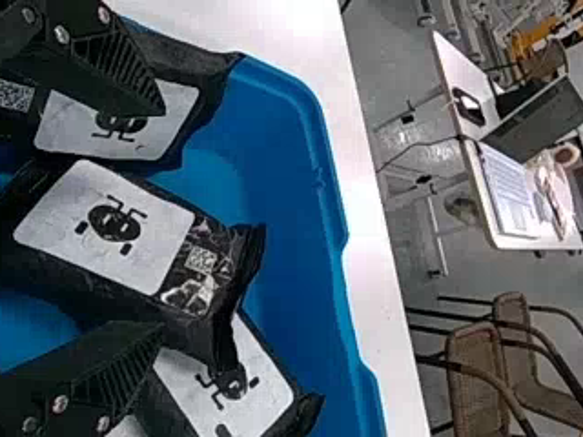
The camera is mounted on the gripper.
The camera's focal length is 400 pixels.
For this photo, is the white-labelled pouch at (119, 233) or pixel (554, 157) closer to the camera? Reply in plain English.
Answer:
The white-labelled pouch at (119, 233) is in front.
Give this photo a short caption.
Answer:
Robot gripper above black pouches in a blue bin
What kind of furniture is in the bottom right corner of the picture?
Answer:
Chairs with woven backs
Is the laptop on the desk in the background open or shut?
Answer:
The laptop is open.
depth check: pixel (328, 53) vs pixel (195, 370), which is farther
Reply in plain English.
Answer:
Pixel (328, 53), by depth.
